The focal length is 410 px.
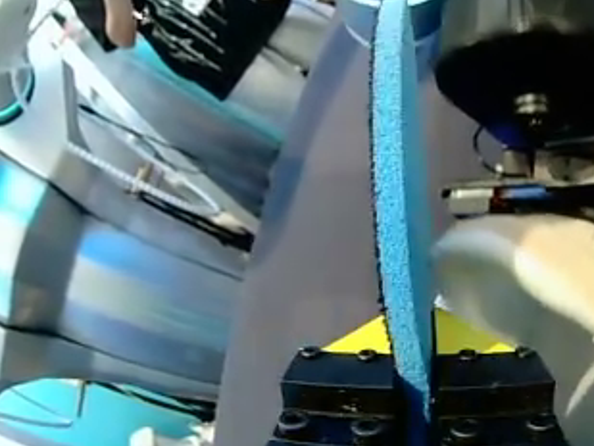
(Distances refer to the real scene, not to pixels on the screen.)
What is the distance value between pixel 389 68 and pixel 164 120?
2.352 metres

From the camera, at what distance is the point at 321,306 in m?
0.339

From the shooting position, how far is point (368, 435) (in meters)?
0.071

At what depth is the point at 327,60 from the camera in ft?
1.748

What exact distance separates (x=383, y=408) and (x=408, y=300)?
0.079ft

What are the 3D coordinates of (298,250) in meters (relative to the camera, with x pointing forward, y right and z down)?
(0.402, 0.001, 0.027)

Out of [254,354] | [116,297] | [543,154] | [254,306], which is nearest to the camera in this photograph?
[543,154]

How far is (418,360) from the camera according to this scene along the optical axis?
80 millimetres

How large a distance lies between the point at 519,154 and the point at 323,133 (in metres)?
0.314

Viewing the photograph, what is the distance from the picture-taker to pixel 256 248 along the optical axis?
48.3cm

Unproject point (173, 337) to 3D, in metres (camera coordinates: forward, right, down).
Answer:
(0.695, -0.232, 0.207)

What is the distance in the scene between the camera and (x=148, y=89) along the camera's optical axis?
215.8 centimetres

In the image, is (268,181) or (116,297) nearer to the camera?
(116,297)

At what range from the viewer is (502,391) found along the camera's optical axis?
0.231 ft

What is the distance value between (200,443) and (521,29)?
210.8 cm

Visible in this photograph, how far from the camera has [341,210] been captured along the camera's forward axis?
366 millimetres

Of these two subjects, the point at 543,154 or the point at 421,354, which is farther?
the point at 543,154

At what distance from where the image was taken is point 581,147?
12.1 centimetres

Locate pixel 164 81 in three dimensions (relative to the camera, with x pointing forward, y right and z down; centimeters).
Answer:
(220.5, -82.2, -77.4)

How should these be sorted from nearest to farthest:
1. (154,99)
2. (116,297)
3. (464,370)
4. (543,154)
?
(464,370), (543,154), (116,297), (154,99)

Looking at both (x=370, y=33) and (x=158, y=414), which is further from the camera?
(x=158, y=414)

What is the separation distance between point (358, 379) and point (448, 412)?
20 millimetres

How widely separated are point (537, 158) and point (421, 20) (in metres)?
0.189
